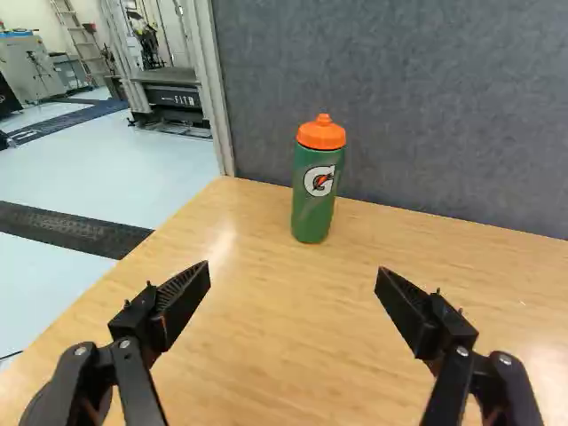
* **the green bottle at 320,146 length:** 21.6 centimetres
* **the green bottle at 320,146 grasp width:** 7.0 centimetres
